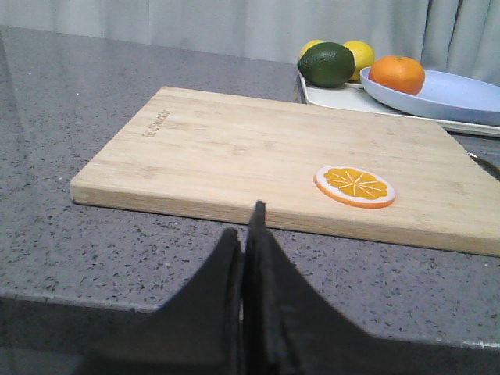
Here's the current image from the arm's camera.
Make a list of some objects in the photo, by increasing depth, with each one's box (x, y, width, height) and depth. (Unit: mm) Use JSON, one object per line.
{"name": "orange slice", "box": [314, 166, 82, 42], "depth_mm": 280}
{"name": "wooden cutting board", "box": [71, 87, 429, 169], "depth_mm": 307}
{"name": "orange fruit", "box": [369, 55, 56, 40], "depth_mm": 525}
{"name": "dark green avocado", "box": [298, 42, 57, 46], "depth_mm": 570}
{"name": "white tray", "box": [298, 73, 202, 65], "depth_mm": 575}
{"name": "light blue plate", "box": [360, 67, 140, 59], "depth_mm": 622}
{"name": "yellow lemon", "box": [343, 40, 32, 41], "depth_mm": 633}

